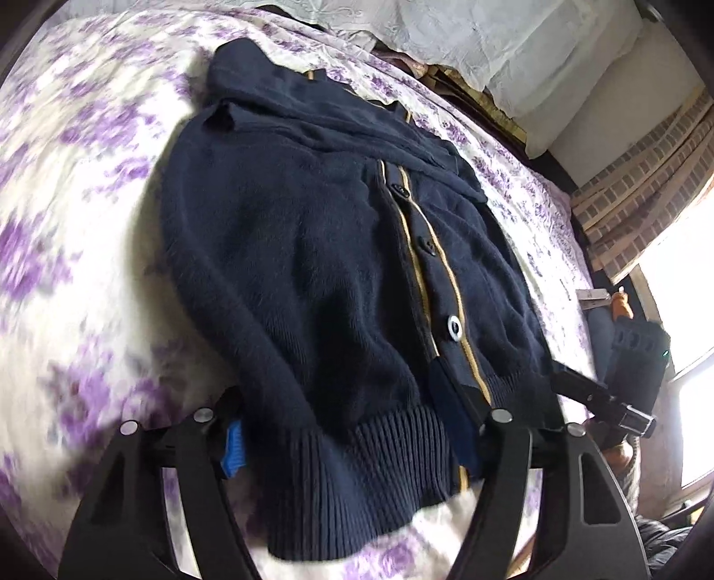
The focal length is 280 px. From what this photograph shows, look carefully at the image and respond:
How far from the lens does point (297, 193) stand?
150 millimetres

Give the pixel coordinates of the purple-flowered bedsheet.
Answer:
[80, 188]

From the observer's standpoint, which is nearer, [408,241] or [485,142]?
[408,241]

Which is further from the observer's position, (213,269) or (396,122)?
(396,122)

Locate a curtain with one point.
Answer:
[638, 196]

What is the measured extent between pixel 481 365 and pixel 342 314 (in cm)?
9.8

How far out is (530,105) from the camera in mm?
565

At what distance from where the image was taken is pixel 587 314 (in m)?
0.448

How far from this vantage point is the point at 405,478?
0.320 ft

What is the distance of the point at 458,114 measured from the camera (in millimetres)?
418

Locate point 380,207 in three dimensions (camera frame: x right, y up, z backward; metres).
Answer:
(0.019, 0.059, -0.181)

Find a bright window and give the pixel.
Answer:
[683, 290]

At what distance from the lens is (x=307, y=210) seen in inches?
5.79

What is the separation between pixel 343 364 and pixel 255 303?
46mm

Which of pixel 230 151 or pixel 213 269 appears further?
pixel 230 151

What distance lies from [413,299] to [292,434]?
0.321ft

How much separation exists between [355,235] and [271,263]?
0.058 meters

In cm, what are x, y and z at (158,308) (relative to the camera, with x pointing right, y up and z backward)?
(-7.6, -0.6, -8.8)

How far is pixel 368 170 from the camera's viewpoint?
20.1 cm

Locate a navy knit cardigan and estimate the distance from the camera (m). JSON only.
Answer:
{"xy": [321, 268], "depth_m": 0.134}

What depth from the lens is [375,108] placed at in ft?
0.914
